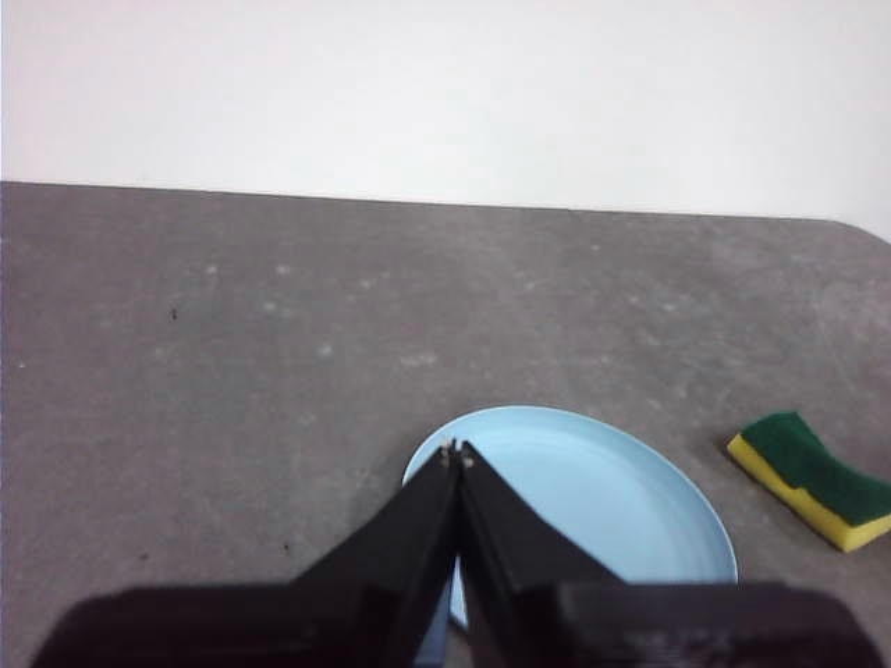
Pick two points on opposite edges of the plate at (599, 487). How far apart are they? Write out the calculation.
Actual size ~ 19.6 cm
Opposite edges: (441, 426), (734, 553)
Size in pixels = sqrt((734 - 441)**2 + (553 - 426)**2) = 319 px
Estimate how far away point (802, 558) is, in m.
0.42
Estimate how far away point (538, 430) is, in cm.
46.1
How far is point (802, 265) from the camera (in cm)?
88.1
